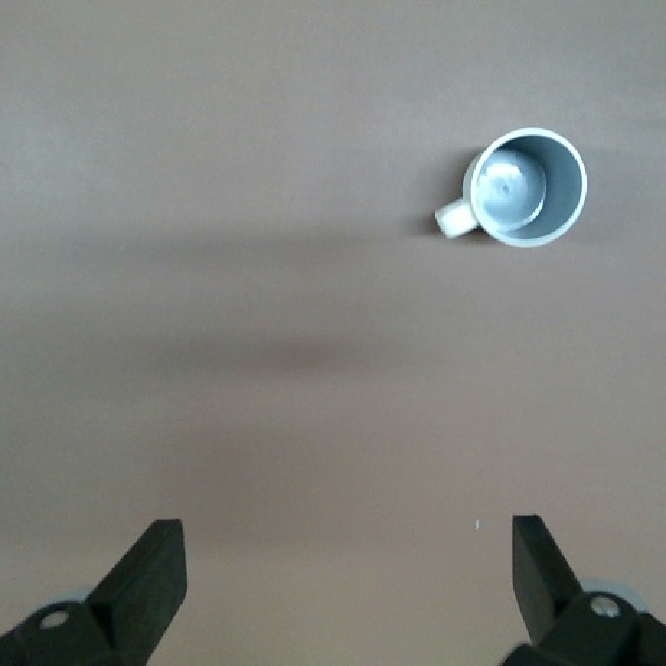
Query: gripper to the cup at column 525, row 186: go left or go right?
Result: Right
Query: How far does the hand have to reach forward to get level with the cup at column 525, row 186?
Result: Roughly 13.2 inches
